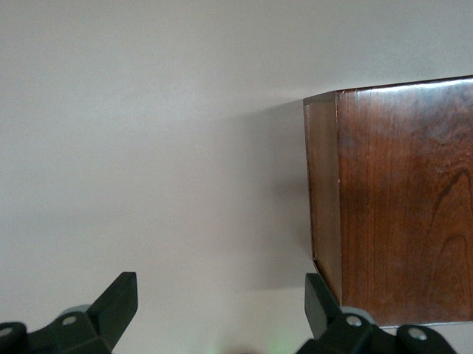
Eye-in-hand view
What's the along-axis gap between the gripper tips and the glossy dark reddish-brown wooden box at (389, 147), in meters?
0.204
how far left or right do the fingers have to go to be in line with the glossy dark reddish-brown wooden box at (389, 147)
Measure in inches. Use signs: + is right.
7.9
